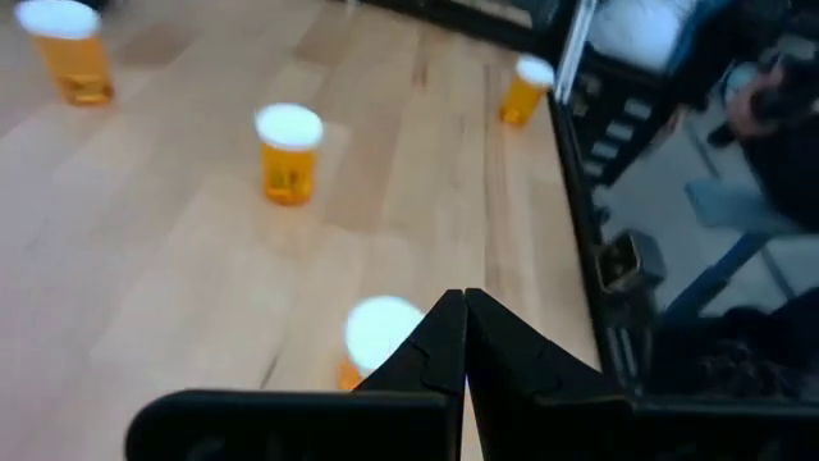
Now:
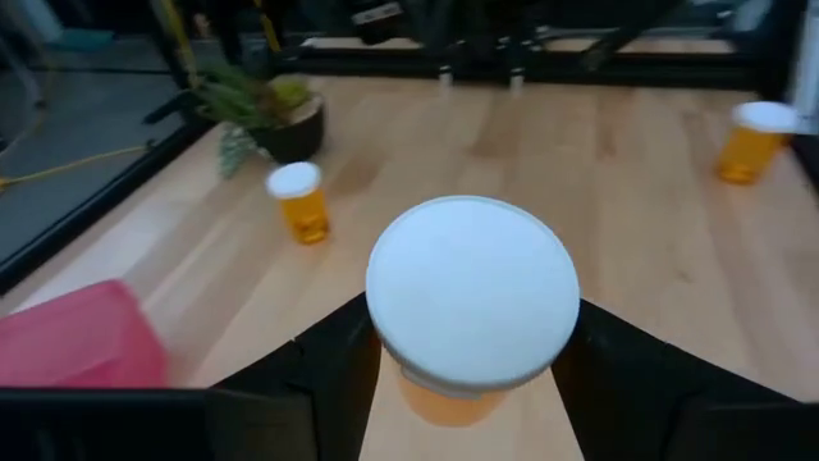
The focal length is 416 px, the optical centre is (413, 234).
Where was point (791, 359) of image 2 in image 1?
[515, 249]
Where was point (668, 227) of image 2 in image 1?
[455, 148]
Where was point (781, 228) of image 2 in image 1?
[531, 162]
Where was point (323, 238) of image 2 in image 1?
[102, 103]
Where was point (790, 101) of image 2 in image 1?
[557, 72]
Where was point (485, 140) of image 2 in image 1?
[310, 44]
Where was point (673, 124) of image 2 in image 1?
[477, 70]
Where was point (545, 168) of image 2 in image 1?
[363, 82]
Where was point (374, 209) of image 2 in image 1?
[174, 86]
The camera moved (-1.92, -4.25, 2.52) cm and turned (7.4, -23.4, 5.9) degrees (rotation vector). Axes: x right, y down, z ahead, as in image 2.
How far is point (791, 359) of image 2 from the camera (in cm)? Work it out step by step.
Same point in image 1: (515, 249)
Lens distortion: small
Without the rotation = (515, 249) rotated by (-7.4, 23.4, -5.9) degrees = (736, 290)
Parallax in y = 290 − 359 = -69 px
Pixels from centre = 290 − 234 = 56 px
Depth = (focal length × move down − pixels from centre × move ahead) ÷ parallax = (416 × (-4.25) − 56 × 2.52) ÷ (-69) = (-1768 − 141.12) ÷ (-69) = -1909.12 ÷ (-69) = 27.7 cm
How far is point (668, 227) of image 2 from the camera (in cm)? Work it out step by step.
Same point in image 1: (455, 148)
Lens distortion: small
Without the rotation = (455, 148) rotated by (-7.4, 23.4, -5.9) degrees = (634, 182)
Parallax in y = 182 − 227 = -45 px
Pixels from centre = 182 − 234 = -52 px
Depth = (focal length × move down − pixels from centre × move ahead) ÷ parallax = (416 × (-4.25) − (-52) × 2.52) ÷ (-45) = (-1768 − (-131.04)) ÷ (-45) = -1636.96 ÷ (-45) = 36.4 cm
